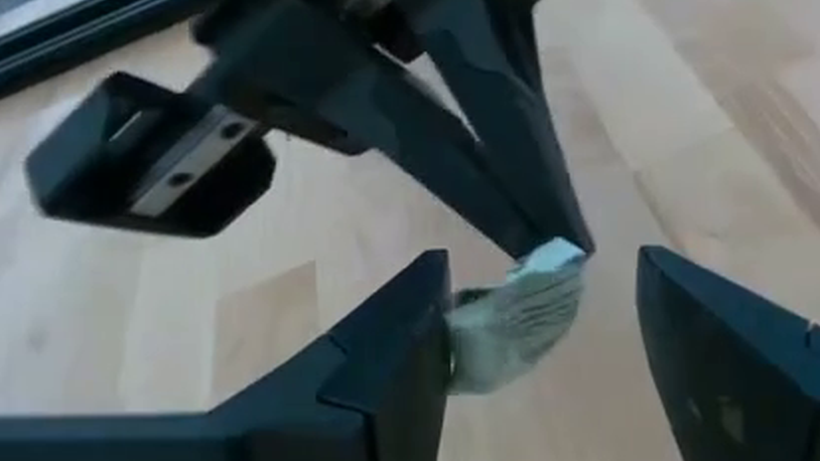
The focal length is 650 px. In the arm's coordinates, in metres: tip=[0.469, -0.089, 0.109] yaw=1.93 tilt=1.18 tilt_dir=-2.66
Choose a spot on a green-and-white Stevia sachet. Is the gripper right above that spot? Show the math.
Green-and-white Stevia sachet: at (513, 318)
Spot straight below the gripper: (538, 268)
Offset right in the image ≈ -0.004 m
Offset up in the image ≈ -0.010 m
Image right, in the arm's axes = (cos(yaw), sin(yaw)) = (cos(1.93), sin(1.93)) = (-0.352, 0.936)
Image up, in the arm's axes = (-sin(yaw), cos(yaw)) = (-0.936, -0.352)
Move = offset right * image right + offset up * image up = -0.004 * (-0.352, 0.936) + (-0.010) * (-0.936, -0.352) = (0.011, 0.000) m
New position = tip + move = (0.469, -0.089) + (0.011, 0.000) = (0.480, -0.089) m
Length of the move = sqrt(0.011^2 + 0.000^2) = 0.011 m
Lined up (within 0.02 m)? 0.011 < 0.02, so yes
